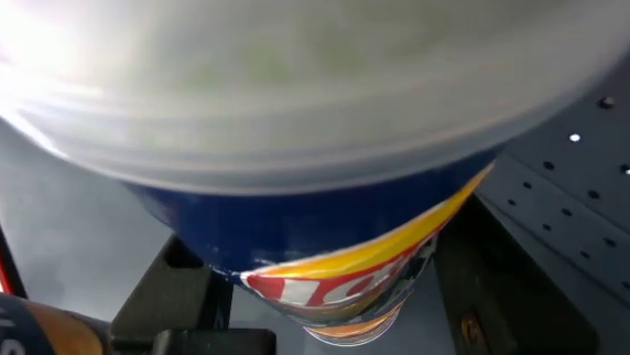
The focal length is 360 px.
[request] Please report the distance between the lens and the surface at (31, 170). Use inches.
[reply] 11.7 inches
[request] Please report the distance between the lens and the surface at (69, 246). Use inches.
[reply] 10.2 inches
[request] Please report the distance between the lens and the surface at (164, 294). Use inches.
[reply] 3.0 inches
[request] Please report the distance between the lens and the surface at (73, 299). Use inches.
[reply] 9.3 inches
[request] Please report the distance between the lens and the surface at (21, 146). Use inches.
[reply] 12.2 inches
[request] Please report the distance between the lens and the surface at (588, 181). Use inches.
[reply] 7.7 inches
